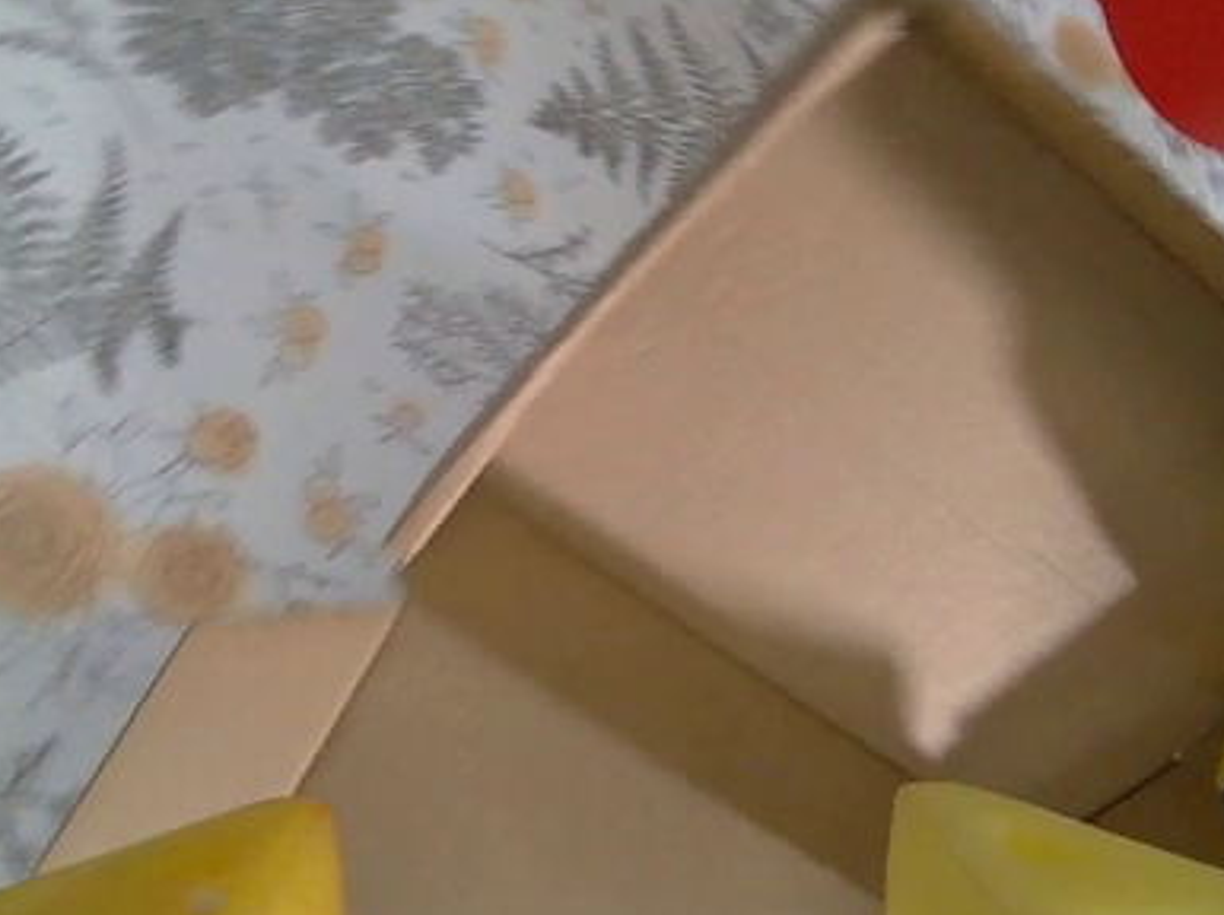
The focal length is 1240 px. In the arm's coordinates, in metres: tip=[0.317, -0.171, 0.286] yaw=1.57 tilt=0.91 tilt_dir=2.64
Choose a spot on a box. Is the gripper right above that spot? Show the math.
Box: at (936, 462)
Where the gripper would land: (63, 818)
Error right in the picture ≈ 0.144 m
Error up in the picture ≈ 0.073 m
Picture right, in the arm's axes = (cos(yaw), sin(yaw)) = (cos(1.57), sin(1.57)) = (0.001, 1.000)
Picture up, in the arm's axes = (-sin(yaw), cos(yaw)) = (-1.000, 0.001)
Move = error right × picture right + error up × picture up = 0.144 × (0.001, 1.000) + 0.073 × (-1.000, 0.001) = (-0.073, 0.144) m
New position = tip + move = (0.317, -0.171) + (-0.073, 0.144) = (0.244, -0.027) m
Length of the move = √((-0.073)² + 0.144²) = 0.161 m
Lined up (within 0.02 m)? 0.161 ≥ 0.02, so no
